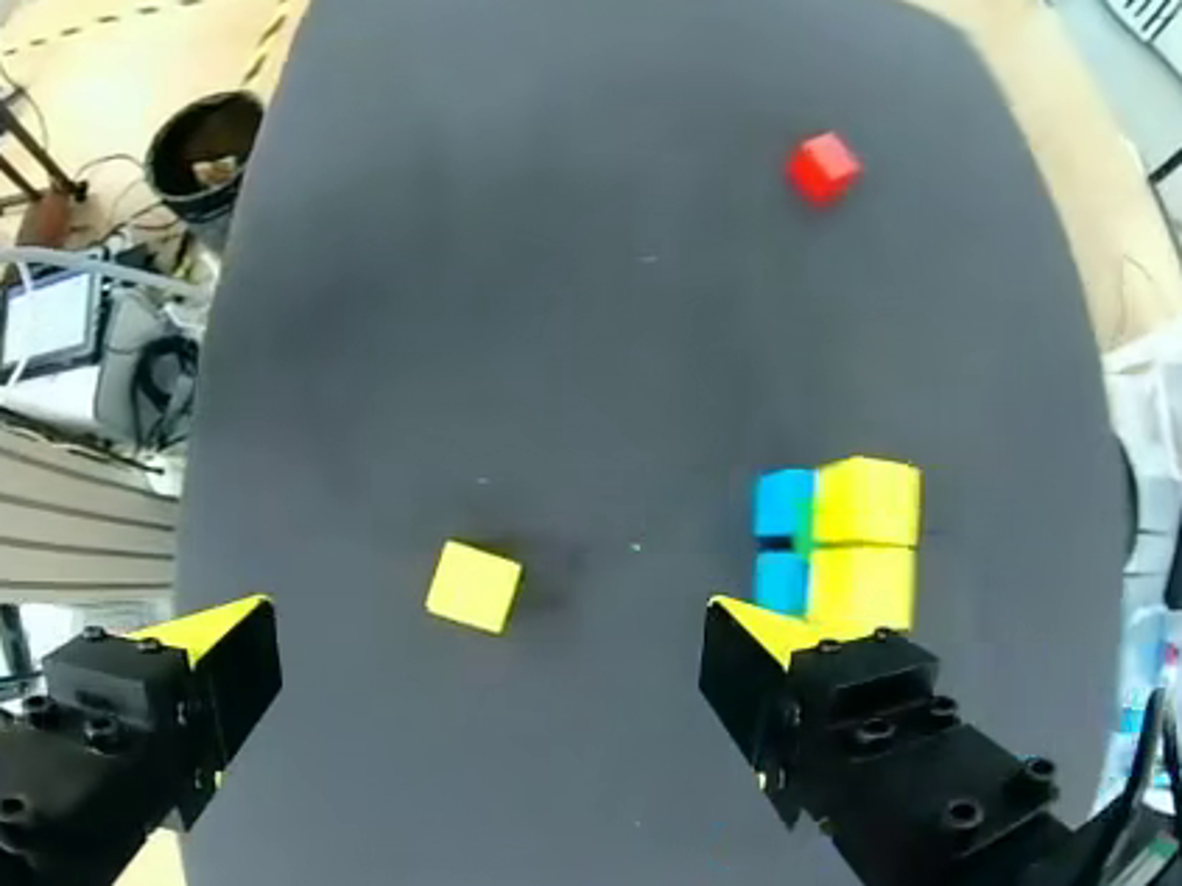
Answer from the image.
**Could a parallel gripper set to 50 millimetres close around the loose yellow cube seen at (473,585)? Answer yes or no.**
Yes

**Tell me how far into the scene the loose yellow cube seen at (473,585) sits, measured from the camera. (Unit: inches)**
9.0 inches

